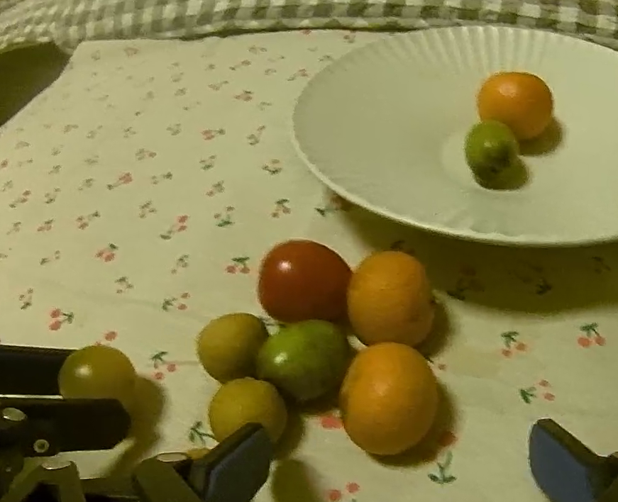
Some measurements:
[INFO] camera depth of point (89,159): 35.2 centimetres
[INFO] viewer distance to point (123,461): 17.8 centimetres
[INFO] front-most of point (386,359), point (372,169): point (386,359)
